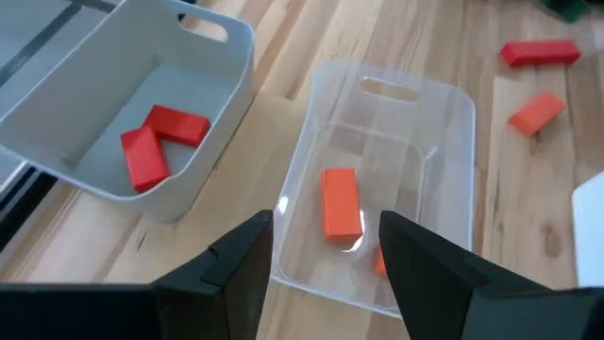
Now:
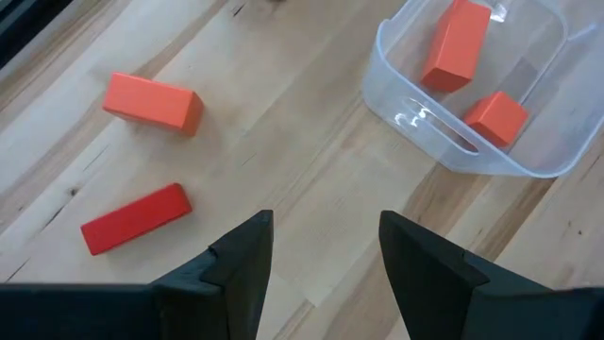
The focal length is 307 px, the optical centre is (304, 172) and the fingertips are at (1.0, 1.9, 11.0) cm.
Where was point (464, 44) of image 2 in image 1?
[344, 205]
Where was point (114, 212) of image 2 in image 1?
out of view
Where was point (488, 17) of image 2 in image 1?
[353, 175]
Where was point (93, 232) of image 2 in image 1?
out of view
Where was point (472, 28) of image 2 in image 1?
[345, 188]
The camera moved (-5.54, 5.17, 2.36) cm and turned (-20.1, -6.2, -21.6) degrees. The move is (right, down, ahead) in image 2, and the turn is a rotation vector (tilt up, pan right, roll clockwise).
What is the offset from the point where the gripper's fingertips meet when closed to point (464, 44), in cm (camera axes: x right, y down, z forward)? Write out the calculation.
In image 1: (344, 205)
Lens distortion: small
Without the rotation = (344, 205) rotated by (20.1, 6.2, 21.6) degrees = (384, 117)
Disparity in x = 384 - 464 = -80 px
Pixels from centre = 384 - 304 = 80 px
Depth = (focal length × move right - pixels from centre × move ahead) / disparity = (307 × (-5.54) - 80 × 2.36) / (-80) = (-1700.78 - 188.8) / (-80) = -1889.58 / (-80) = 23.6 cm
Right of the camera ≈ 12.5 cm
Down from the camera ≈ -10.0 cm
Offset = (right, down, depth) - fingertips = (12.5, -10.0, 23.6) - (1.0, 1.9, 11.0) = (11.5, -11.9, 12.6) cm
Is that point where the fingertips would close? no
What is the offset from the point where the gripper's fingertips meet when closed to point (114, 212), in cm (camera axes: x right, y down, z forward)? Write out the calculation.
In image 1: out of view, so can't triangulate
Estimated depth ≈ 22.5 cm
Right of the camera ≈ -14.1 cm
Down from the camera ≈ 2.9 cm
Offset = (right, down, depth) - fingertips = (-14.1, 2.9, 22.5) - (1.0, 1.9, 11.0) = (-15.1, 1.0, 11.5) cm
Is that point where the fingertips would close? no
